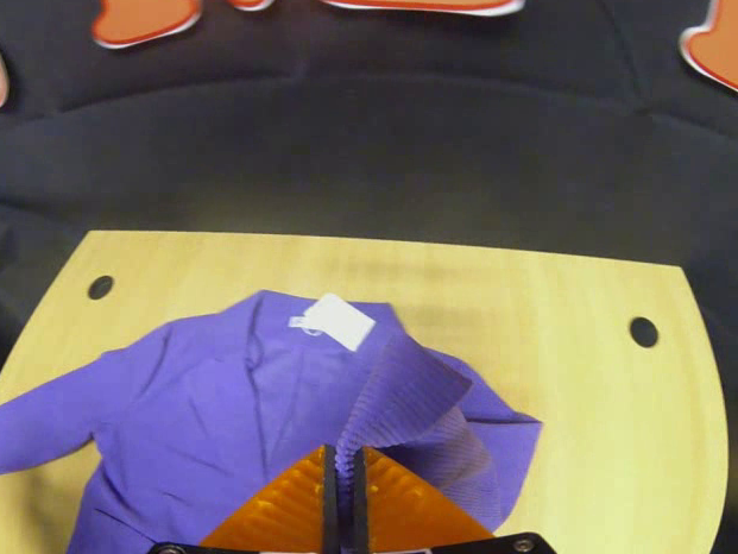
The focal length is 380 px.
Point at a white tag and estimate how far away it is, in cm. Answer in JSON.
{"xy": [338, 321], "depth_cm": 46.5}
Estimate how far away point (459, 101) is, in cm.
28.6
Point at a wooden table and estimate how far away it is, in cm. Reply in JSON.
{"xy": [591, 421], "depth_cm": 34.6}
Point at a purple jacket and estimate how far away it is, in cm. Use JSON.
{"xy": [199, 421], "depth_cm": 37.9}
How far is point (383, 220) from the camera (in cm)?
49.4
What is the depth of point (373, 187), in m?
0.429
